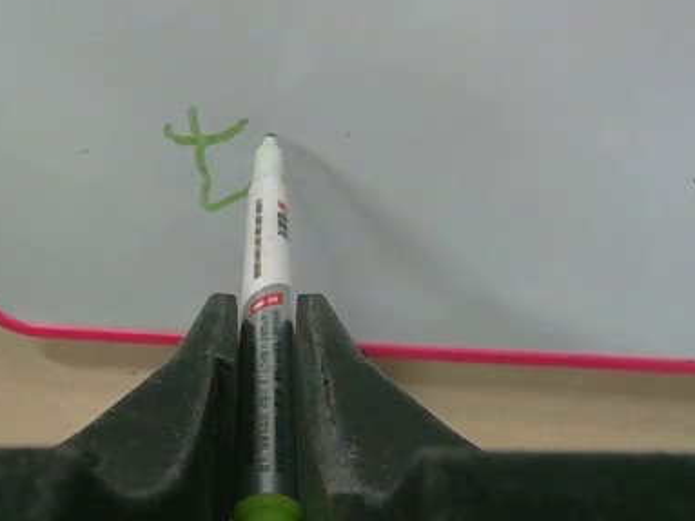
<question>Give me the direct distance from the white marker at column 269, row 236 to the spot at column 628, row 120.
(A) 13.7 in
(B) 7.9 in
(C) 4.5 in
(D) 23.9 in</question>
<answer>(C) 4.5 in</answer>
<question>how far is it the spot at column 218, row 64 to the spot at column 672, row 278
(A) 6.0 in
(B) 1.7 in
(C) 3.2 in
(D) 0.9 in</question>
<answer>(A) 6.0 in</answer>
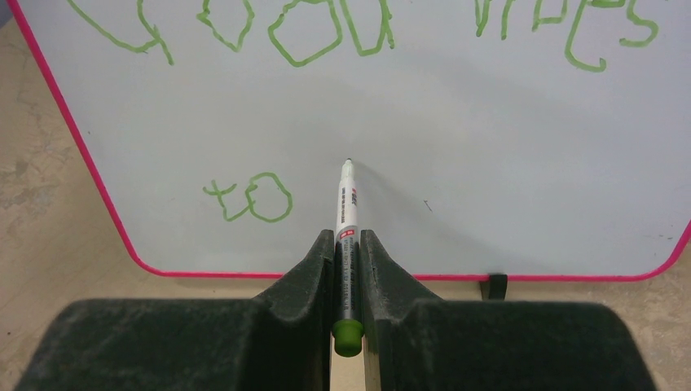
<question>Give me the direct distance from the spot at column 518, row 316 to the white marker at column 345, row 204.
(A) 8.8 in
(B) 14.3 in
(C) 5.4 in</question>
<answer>(C) 5.4 in</answer>
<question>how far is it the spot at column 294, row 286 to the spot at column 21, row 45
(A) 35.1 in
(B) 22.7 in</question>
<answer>(B) 22.7 in</answer>
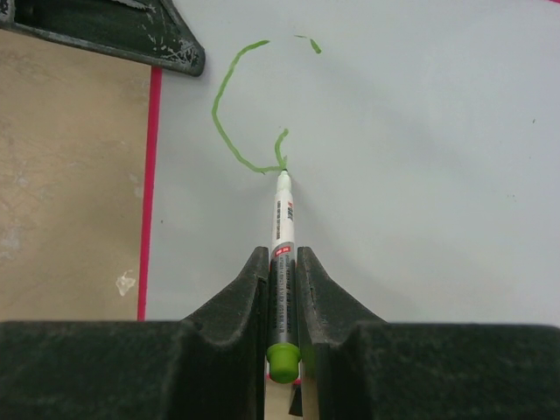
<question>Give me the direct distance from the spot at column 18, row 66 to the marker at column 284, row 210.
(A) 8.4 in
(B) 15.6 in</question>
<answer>(B) 15.6 in</answer>
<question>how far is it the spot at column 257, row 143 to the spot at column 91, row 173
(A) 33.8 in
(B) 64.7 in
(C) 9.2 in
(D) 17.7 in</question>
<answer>(C) 9.2 in</answer>
